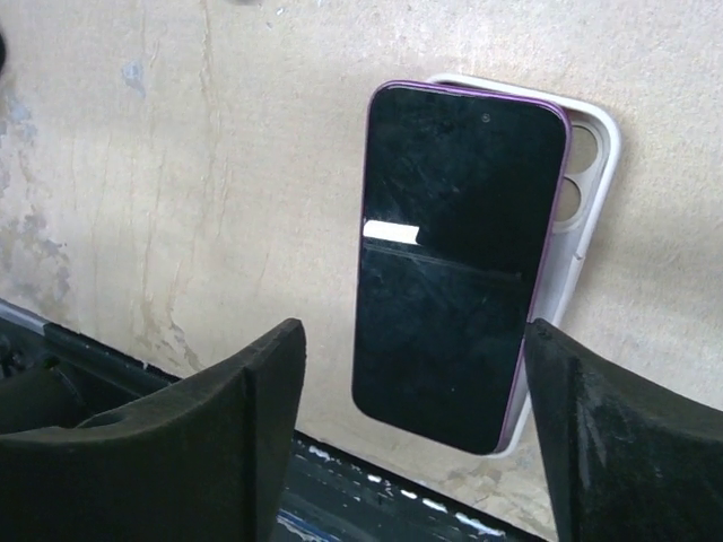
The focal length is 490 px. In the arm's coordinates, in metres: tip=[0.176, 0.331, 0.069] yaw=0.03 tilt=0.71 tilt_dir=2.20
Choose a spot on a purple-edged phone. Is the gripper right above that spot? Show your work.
Purple-edged phone: pixel (465, 151)
Where the gripper would land: (463, 288)
Offset right in the picture ≈ 0.001 m
Offset up in the picture ≈ 0.050 m
Picture right, in the arm's axes = (cos(yaw), sin(yaw)) = (cos(0.03), sin(0.03)) = (1.000, 0.030)
Picture up, in the arm's axes = (-sin(yaw), cos(yaw)) = (-0.030, 1.000)
Move = offset right · picture right + offset up · picture up = 0.001 · (1.000, 0.030) + 0.050 · (-0.030, 1.000) = (-0.001, 0.050) m
New position = tip + move = (0.176, 0.331) + (-0.001, 0.050) = (0.175, 0.381) m
Length of the move = √((-0.001)² + 0.050²) = 0.050 m
Lined up (within 0.02 m)? 0.050 ≥ 0.02, so no
